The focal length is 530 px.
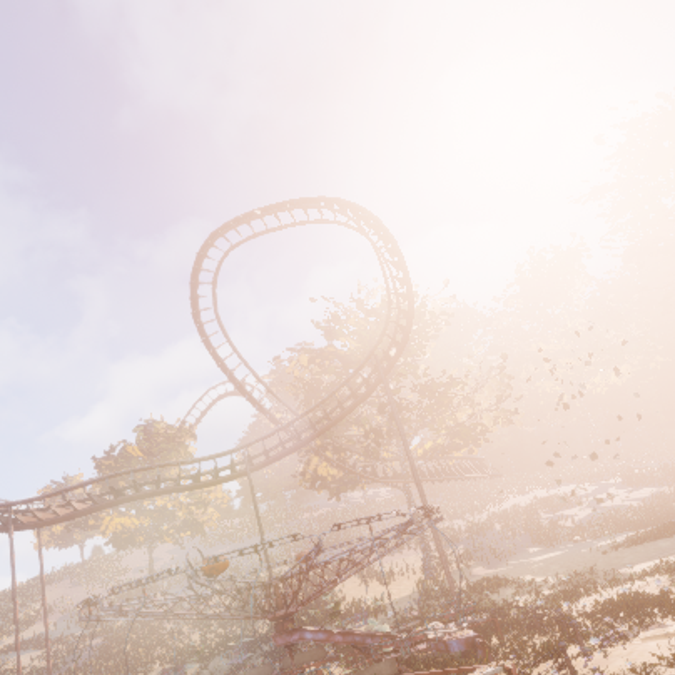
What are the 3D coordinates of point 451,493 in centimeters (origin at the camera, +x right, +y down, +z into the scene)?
(1610, 2251, 7476)

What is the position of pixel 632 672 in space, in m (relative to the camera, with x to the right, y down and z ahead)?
(5.35, 6.13, 9.43)

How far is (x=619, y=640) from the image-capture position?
36.1ft

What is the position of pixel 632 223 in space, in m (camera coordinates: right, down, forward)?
(38.11, -14.40, 71.74)

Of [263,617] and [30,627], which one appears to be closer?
[263,617]

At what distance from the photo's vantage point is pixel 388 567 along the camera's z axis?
40140mm

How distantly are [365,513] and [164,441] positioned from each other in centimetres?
3731

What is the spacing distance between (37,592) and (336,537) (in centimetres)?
3538

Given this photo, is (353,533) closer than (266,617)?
No

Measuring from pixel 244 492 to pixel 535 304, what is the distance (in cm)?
4574

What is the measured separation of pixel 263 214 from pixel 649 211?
57.1 metres

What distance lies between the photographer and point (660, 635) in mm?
11470

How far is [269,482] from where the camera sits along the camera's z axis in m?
73.0

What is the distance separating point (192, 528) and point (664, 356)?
239ft

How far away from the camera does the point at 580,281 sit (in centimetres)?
6593

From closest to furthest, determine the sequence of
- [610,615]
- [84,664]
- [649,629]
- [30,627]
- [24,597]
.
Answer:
[649,629]
[610,615]
[84,664]
[30,627]
[24,597]

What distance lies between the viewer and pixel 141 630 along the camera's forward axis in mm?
37558

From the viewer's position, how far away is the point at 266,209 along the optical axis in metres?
31.9

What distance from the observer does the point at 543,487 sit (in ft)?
197

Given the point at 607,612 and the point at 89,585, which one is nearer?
the point at 607,612

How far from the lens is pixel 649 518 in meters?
34.4

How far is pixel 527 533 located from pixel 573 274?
35.0m

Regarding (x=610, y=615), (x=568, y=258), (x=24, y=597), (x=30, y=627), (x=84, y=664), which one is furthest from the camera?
(x=568, y=258)
